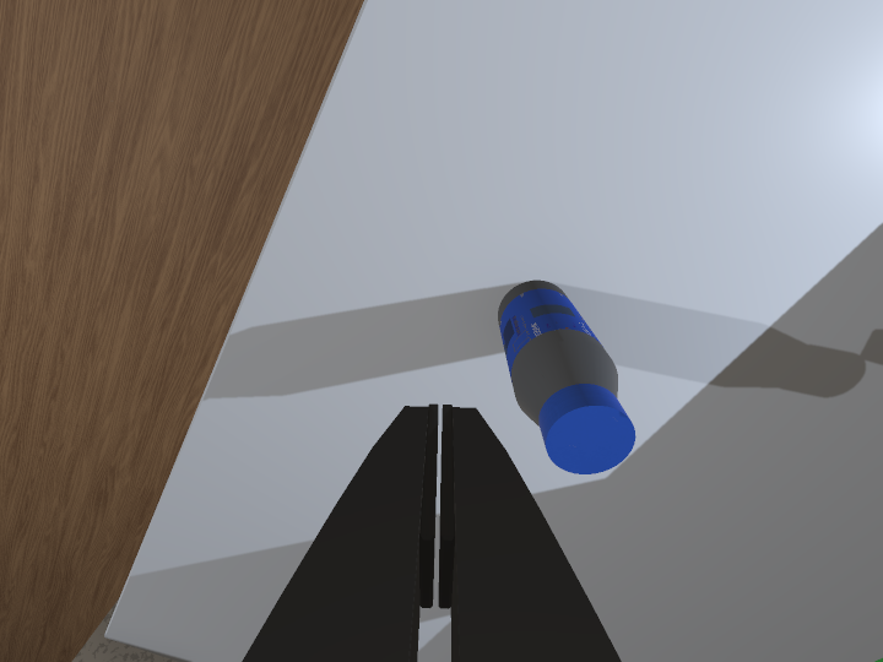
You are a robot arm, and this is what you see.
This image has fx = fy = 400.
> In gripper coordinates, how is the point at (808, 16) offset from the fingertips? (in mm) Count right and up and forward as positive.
[158, 110, 144]
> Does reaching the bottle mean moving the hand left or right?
right
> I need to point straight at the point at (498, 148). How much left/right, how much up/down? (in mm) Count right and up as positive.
[27, 58]
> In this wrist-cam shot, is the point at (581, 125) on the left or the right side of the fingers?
right
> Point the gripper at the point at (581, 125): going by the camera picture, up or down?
up
